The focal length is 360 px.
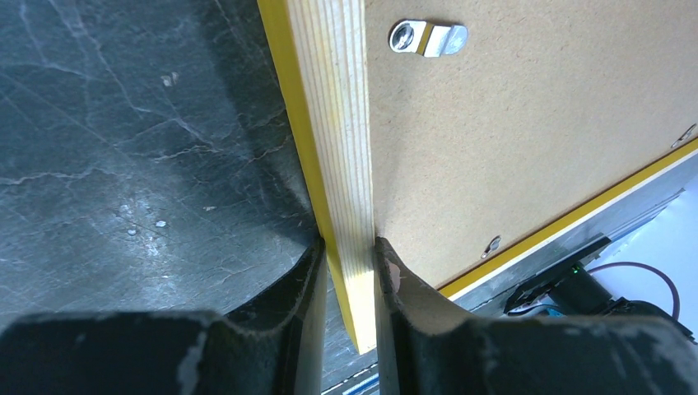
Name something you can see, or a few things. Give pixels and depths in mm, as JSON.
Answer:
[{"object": "pale wood strip", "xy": [333, 123], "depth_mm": 97}]

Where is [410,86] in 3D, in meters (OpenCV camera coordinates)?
(0.017, -0.034, 0.109)

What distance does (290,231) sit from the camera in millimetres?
134

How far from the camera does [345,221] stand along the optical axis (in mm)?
130

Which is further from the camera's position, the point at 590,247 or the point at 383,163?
the point at 590,247

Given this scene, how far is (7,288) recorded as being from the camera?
0.09 metres

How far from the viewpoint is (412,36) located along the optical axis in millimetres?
95

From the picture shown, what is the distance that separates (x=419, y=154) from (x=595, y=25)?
83mm

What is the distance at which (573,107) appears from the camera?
0.17 meters

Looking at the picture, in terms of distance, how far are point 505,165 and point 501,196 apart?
32mm

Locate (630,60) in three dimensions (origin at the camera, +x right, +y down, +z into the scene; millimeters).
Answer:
(130, -66, 167)

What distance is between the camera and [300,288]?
9.0 cm

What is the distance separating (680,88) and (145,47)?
0.971ft

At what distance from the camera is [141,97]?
75mm

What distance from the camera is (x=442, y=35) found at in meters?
0.10

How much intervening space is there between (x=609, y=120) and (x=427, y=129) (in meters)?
0.15

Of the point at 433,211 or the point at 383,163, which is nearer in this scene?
the point at 383,163
